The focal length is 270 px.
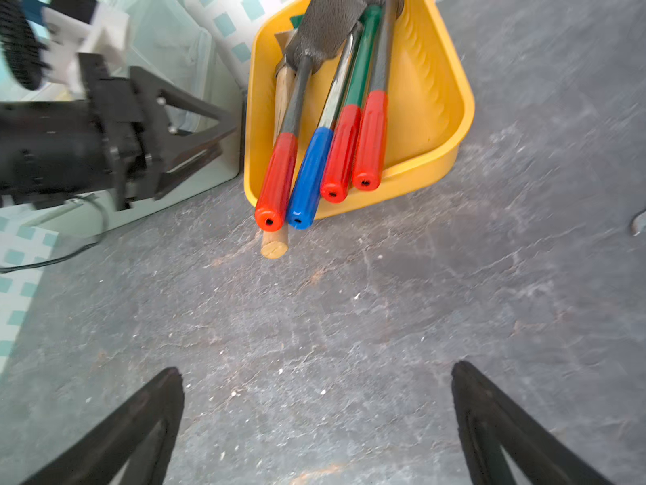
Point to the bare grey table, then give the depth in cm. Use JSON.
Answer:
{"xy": [352, 314], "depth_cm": 29.2}

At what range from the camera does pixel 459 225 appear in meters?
0.282

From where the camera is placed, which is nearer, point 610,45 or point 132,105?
point 132,105

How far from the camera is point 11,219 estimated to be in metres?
0.610

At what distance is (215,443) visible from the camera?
0.301 metres

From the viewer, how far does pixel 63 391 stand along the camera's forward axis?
42.5 cm

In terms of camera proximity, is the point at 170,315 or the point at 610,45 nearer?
the point at 610,45

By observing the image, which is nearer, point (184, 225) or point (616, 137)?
point (616, 137)

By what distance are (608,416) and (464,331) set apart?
0.097 metres

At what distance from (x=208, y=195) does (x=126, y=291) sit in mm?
207

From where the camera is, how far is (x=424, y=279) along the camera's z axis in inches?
10.90

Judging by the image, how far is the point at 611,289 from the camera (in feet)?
0.727

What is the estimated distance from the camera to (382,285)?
0.953 feet

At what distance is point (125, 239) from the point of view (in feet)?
1.661

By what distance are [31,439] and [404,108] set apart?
2.373 feet

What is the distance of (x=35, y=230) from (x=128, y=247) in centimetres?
38.3

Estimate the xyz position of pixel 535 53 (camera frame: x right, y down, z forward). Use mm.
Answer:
(243, -201, 313)

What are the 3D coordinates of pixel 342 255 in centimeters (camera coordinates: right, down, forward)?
(2.2, 1.3, 32.0)
